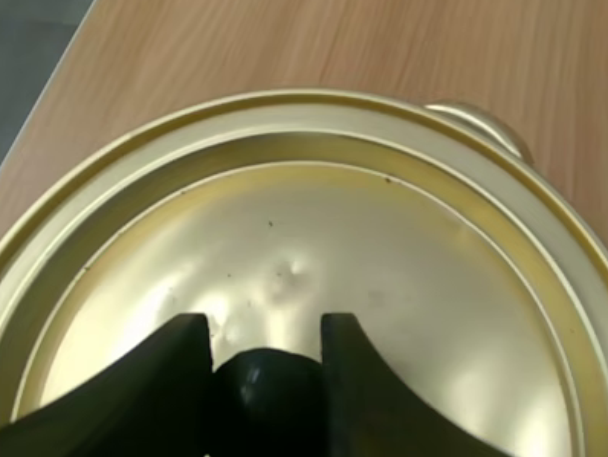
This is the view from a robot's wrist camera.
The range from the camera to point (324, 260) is 16.0 centimeters.
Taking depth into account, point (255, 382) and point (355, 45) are 25.2 centimeters apart.
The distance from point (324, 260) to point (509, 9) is 23.1 centimeters.
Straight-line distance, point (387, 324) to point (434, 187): 3.8 centimeters.
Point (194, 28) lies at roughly 35.7 centimeters from the camera.
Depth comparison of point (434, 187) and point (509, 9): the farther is point (509, 9).
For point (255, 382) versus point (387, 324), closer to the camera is point (255, 382).
